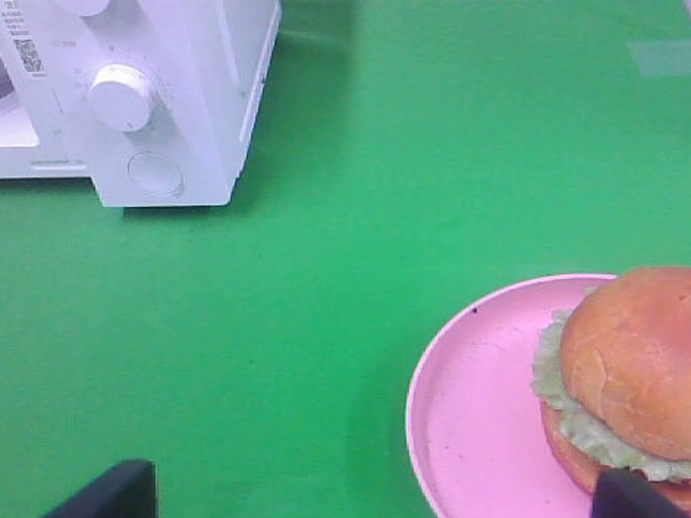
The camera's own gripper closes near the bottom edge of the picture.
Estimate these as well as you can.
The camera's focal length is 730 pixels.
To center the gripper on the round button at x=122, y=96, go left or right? left
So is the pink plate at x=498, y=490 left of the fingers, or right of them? right
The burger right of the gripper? yes
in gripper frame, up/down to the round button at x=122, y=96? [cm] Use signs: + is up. 4.4
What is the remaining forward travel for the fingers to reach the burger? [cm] 16.6
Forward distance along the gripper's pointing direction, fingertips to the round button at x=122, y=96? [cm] 35.1
